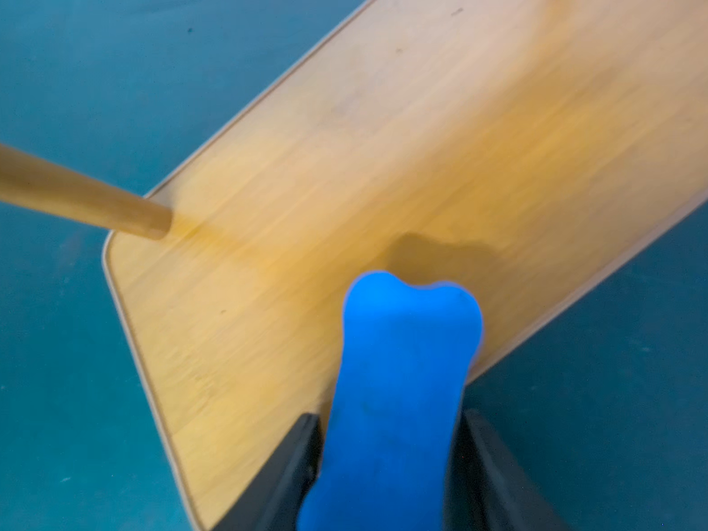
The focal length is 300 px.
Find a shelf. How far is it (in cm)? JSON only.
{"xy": [410, 162], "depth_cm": 11.8}
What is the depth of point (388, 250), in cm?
11.3
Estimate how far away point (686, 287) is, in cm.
9.3
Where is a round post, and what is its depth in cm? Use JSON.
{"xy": [61, 192], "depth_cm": 9.7}
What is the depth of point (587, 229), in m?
0.099
